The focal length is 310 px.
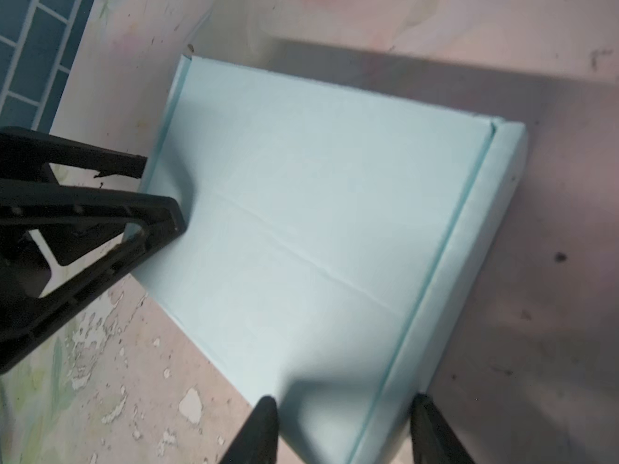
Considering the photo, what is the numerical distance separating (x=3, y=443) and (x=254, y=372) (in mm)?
460

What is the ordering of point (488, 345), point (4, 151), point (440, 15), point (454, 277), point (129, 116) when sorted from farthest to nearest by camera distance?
point (129, 116), point (4, 151), point (440, 15), point (488, 345), point (454, 277)

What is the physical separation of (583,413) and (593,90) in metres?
0.095

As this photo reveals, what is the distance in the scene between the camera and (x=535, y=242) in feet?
0.324

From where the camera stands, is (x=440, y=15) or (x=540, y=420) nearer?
(x=540, y=420)

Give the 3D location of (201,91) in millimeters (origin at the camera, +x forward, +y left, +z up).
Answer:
(148, 48, 59)

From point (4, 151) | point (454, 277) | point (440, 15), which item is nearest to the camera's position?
point (454, 277)

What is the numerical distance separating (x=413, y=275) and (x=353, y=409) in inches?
1.50

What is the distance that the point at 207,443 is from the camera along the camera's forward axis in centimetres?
18.1

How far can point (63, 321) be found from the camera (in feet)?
0.420

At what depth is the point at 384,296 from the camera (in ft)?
0.278

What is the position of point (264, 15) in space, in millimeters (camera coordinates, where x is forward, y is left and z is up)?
(218, 29, 138)

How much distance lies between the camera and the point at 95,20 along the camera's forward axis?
17.80 inches

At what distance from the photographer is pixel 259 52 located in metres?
0.213

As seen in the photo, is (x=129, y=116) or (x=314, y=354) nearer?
(x=314, y=354)

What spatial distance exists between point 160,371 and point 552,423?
0.714 feet

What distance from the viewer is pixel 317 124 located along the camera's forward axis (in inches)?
4.23

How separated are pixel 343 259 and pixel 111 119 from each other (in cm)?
36.1

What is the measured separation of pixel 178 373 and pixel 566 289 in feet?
0.689

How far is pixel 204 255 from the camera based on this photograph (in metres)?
0.130

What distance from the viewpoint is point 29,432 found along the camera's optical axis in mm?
343

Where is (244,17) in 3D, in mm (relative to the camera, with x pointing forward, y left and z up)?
(232, 45, 145)

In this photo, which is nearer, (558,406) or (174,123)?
(558,406)
